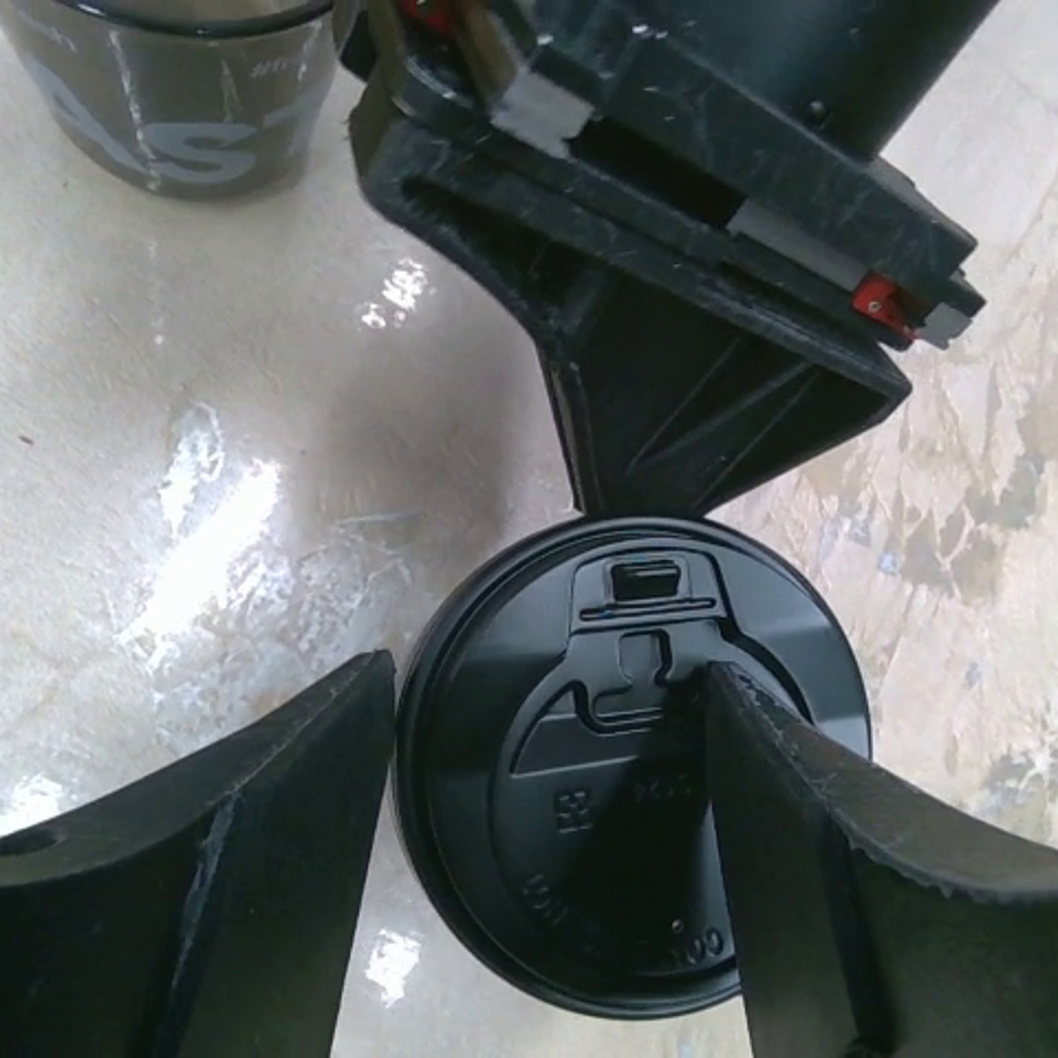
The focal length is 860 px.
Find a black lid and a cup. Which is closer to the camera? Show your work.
Black lid: pixel (552, 783), depth ≈ 14.5 cm
Cup: pixel (195, 98), depth ≈ 16.7 cm
Depths: 14.5 < 16.7
Answer: black lid
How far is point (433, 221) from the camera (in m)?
0.107
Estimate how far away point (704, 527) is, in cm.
15.7
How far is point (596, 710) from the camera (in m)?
0.148
